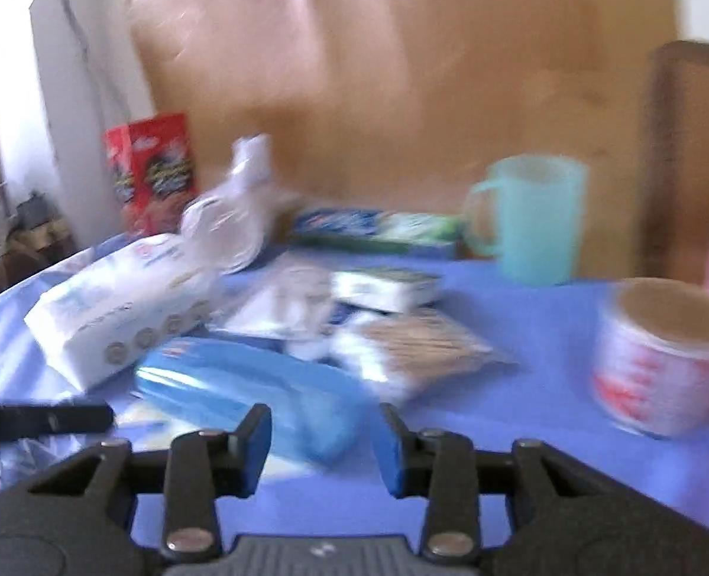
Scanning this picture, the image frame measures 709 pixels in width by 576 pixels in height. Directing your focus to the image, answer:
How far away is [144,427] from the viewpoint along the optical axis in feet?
0.786

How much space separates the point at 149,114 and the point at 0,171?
1.393 ft

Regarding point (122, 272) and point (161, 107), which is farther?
point (161, 107)

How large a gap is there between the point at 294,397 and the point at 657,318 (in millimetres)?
196

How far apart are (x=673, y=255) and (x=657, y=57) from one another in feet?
0.613

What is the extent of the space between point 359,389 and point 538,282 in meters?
0.215

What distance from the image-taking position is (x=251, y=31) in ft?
1.679

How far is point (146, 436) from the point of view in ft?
0.759

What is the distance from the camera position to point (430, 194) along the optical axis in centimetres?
49.5

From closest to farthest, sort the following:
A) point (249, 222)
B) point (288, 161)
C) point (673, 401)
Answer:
1. point (673, 401)
2. point (249, 222)
3. point (288, 161)

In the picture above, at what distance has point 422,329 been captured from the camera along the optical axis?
26.4 centimetres

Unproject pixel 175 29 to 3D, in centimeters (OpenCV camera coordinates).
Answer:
(-26.8, -40.8, 56.1)

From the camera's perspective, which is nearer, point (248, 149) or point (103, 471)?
point (103, 471)

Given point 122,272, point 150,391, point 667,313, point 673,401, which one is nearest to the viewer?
point 673,401

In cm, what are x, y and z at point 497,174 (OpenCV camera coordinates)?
(12.4, -9.8, 35.9)

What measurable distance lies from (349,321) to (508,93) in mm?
290

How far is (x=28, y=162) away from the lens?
26.67 inches

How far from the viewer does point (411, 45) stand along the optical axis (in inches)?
16.81

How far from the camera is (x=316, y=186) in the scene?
57.9cm

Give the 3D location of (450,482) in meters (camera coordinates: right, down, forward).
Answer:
(0.018, 0.035, 0.073)

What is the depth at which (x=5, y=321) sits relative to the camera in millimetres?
415

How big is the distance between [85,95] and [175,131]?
365 mm

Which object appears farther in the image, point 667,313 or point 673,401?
point 667,313
